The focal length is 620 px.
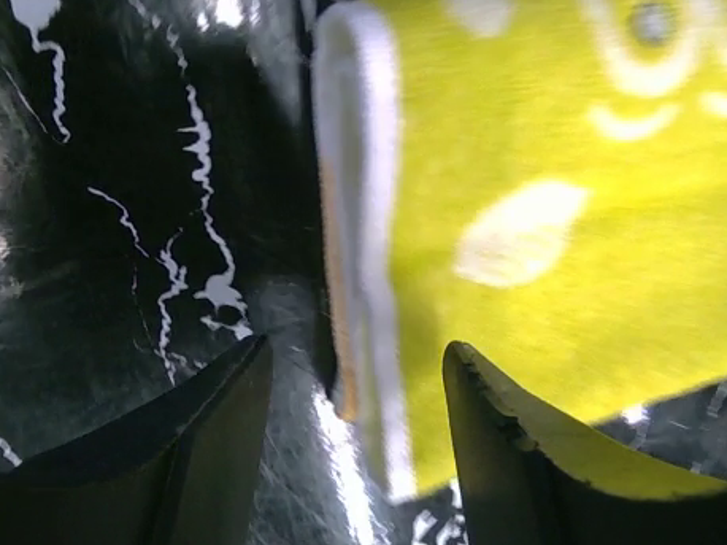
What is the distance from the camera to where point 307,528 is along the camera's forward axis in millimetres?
198

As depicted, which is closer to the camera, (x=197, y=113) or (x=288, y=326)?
(x=197, y=113)

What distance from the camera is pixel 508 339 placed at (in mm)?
166

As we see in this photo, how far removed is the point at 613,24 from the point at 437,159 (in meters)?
0.049

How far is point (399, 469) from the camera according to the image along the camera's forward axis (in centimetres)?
15.3

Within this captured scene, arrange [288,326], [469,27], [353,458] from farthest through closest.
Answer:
1. [353,458]
2. [288,326]
3. [469,27]

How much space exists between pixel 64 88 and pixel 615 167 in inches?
4.90

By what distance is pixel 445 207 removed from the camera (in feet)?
0.449

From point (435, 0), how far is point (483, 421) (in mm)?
79

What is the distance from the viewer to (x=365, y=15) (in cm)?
11.4

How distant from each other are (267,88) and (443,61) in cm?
3.9

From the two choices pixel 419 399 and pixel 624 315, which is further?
pixel 624 315

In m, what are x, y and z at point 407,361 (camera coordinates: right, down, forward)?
(0.010, 0.021, 0.149)

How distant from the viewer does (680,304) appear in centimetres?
18.8

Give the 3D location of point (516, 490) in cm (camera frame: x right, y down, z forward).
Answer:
(2.0, 2.8, 8.0)

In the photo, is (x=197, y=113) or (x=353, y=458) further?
(x=353, y=458)

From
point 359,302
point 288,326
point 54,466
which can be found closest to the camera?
point 54,466

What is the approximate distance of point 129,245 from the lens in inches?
5.40

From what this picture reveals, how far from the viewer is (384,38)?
4.42 inches

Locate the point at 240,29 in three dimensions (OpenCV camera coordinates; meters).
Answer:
(-0.025, -0.050, 0.126)

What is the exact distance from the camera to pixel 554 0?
0.128m

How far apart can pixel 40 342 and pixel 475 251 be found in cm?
10.3

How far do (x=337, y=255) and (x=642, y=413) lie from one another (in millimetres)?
162
